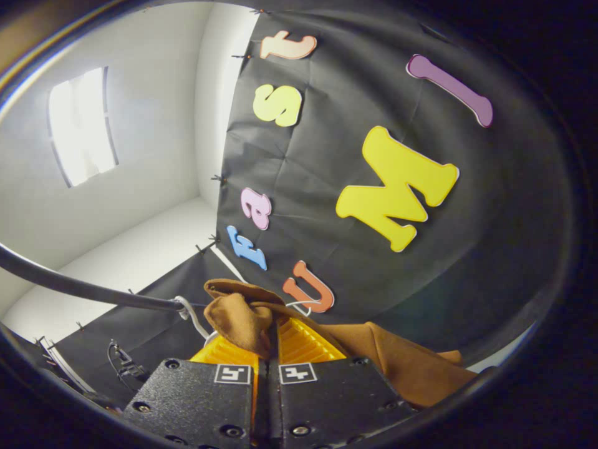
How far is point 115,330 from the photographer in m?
0.70

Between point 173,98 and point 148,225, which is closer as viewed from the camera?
point 173,98

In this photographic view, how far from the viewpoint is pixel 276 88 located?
62.1 cm

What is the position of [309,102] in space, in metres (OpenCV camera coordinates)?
(0.058, -0.479, 0.578)

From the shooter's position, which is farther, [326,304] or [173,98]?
[173,98]

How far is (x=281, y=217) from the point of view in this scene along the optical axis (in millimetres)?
883

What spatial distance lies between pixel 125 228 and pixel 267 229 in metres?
2.07

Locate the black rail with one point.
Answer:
(52,279)

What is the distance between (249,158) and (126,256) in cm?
192.3

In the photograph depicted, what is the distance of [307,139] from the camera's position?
65.3cm

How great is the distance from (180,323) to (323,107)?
1.47 meters

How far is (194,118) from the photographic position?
168.2 cm

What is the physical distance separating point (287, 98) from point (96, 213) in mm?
2264

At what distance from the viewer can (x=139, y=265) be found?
156.4 cm

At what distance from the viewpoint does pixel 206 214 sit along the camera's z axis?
2.19 meters

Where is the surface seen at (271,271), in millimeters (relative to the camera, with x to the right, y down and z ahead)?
(-149, 303, 1086)

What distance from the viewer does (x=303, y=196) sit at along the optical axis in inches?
29.98

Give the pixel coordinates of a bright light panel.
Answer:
[80, 128]

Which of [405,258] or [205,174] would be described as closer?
[405,258]
